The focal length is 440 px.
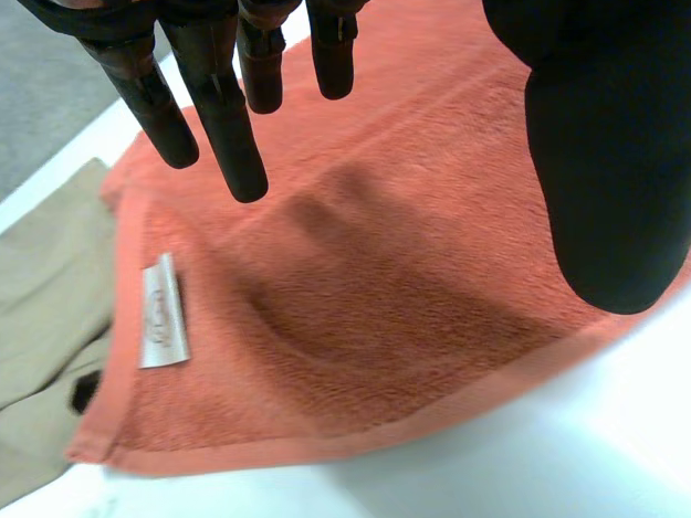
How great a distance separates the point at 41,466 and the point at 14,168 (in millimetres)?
525

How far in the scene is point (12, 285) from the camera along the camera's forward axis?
0.317m

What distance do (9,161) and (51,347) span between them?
45.5cm

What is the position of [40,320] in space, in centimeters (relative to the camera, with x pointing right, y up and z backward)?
(-19.6, -4.0, -27.7)

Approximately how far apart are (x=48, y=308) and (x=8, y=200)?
0.411 m

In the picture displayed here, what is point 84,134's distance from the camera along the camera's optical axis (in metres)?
0.617

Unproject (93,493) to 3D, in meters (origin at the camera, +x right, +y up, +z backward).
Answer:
(-0.111, -0.103, -0.189)

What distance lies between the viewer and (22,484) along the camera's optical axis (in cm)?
21.2

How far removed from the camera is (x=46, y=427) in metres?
0.221

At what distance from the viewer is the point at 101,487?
0.621 ft

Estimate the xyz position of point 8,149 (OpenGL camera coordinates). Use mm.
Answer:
(-446, 145, -571)

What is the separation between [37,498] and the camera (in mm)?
199

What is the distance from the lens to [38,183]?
1.890ft

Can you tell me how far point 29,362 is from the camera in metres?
0.256

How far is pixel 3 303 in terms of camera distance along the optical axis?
0.991ft

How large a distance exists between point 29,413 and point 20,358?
47mm
